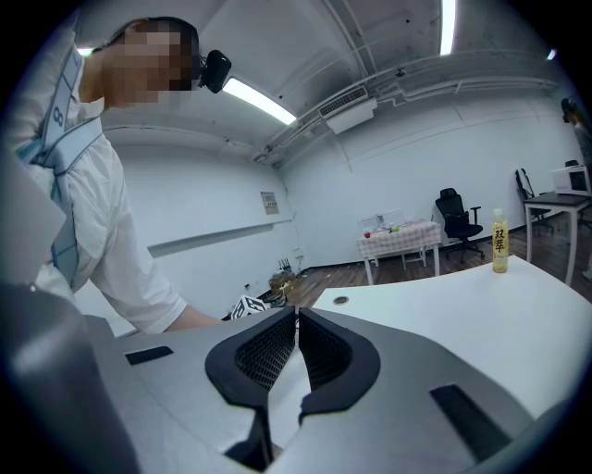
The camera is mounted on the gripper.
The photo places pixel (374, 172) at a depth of 235 centimetres.
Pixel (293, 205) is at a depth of 351 centimetres.
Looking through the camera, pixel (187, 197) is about 175 centimetres away.
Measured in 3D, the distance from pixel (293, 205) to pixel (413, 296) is 332 centimetres.
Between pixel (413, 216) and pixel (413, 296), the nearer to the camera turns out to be pixel (413, 296).
